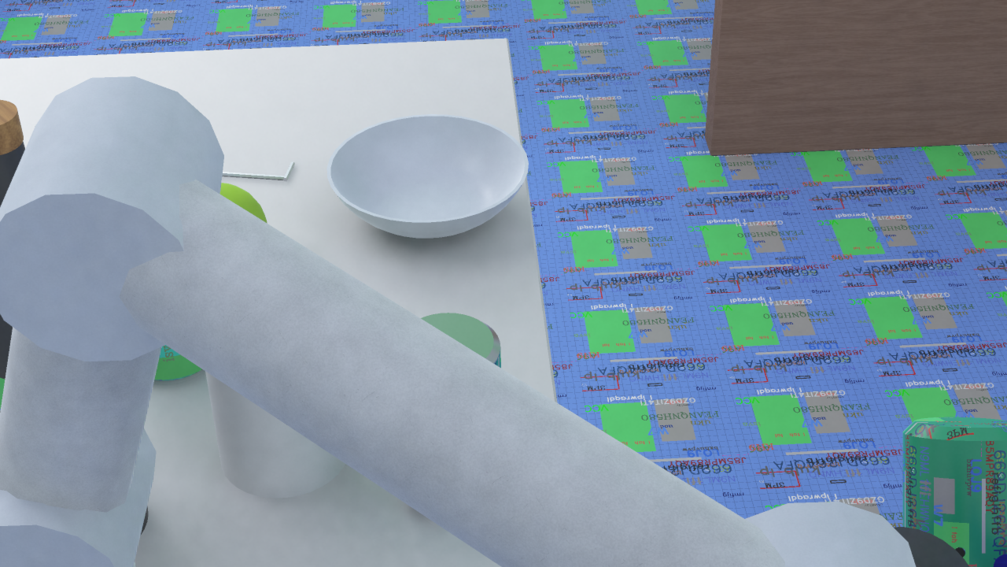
Input: The bowl at pixel (x=428, y=174) from pixel (x=540, y=324), distance in meters? Digits only.
Output: 0.22
Input: Which is nearest the camera out of the hex key at pixel (x=261, y=176) and pixel (x=785, y=468)?
Output: hex key at pixel (x=261, y=176)
Input: Is the bowl at pixel (x=428, y=174) more distant from the camera than 0.6 meters? True or false?
Output: true
